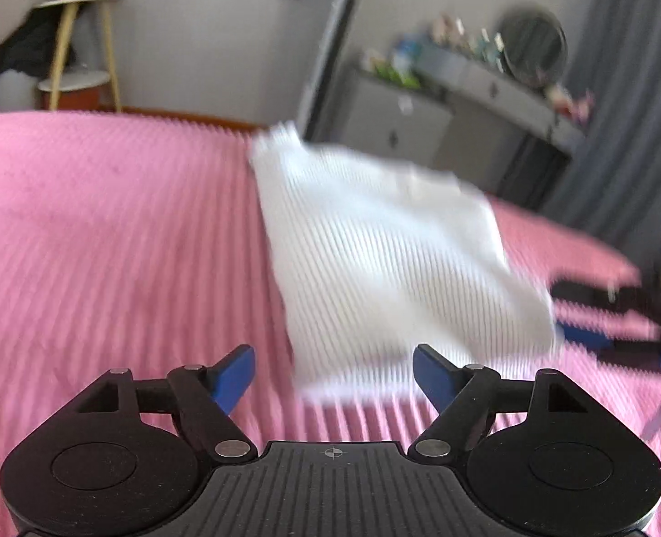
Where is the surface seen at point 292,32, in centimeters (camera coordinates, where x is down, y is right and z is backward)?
(-112.4, -18.2, -133.4)

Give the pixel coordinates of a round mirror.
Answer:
[531, 44]

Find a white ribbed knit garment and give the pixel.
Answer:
[390,258]

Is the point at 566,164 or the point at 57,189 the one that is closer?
the point at 57,189

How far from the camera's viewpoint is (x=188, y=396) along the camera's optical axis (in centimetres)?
8.1

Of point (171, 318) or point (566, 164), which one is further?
point (566, 164)

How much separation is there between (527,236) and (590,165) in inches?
51.59

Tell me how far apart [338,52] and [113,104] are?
1.232 metres

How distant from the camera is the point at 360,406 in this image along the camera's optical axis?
188 millimetres

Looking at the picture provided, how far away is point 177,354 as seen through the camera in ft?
0.574

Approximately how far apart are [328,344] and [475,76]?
4.472ft

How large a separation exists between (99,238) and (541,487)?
28.5 cm

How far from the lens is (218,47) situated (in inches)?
52.78

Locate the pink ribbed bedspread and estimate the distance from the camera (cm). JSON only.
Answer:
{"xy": [103, 250], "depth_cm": 21.1}

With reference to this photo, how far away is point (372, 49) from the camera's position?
1.347m

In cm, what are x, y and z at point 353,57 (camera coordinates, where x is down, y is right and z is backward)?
(-98.1, 10.5, -136.6)

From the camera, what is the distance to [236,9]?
1222mm

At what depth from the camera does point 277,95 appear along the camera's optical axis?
1557mm

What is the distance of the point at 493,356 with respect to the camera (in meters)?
0.185

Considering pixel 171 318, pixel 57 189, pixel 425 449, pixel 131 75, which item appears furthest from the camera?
pixel 131 75

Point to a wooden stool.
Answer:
[64,49]
